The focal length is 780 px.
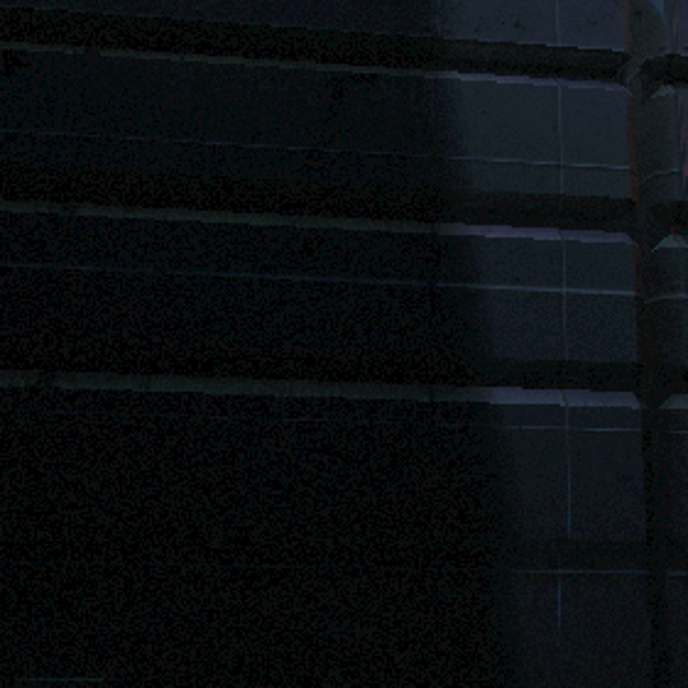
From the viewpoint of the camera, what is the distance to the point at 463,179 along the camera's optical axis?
439cm

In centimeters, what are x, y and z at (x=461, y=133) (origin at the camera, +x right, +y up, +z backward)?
(70, 126, -442)

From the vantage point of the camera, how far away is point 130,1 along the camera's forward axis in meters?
4.42

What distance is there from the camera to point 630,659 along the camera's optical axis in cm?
443

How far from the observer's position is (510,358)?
432 centimetres

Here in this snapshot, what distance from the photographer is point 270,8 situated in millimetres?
4441

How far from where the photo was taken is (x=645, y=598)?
14.6 feet

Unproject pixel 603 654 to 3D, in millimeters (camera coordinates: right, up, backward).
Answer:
(1397, -1598, -4429)

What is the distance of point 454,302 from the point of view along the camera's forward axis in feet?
14.2

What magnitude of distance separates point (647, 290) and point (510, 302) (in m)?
0.96

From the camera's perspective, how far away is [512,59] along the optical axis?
14.9 feet

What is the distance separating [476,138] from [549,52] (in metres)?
0.76

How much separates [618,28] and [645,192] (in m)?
1.03

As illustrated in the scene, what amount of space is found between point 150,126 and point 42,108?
604 mm

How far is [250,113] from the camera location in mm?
4386

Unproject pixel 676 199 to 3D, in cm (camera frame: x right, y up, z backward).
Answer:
(197, 87, -442)

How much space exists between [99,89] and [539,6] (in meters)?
2.68
